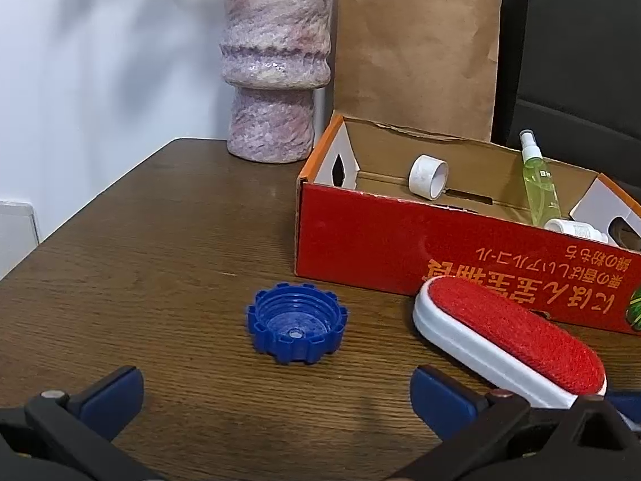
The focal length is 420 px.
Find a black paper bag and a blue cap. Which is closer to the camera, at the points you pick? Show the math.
Black paper bag: at (590, 53), depth ~ 34.6 cm
Blue cap: at (294, 322), depth ~ 23.3 cm
Compare the depths: 23.3 < 34.6
Answer: blue cap
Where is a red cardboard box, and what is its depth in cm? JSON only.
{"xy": [362, 231], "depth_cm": 25.9}
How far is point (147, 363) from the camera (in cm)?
21.8
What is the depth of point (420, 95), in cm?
45.5
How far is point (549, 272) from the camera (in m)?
0.239
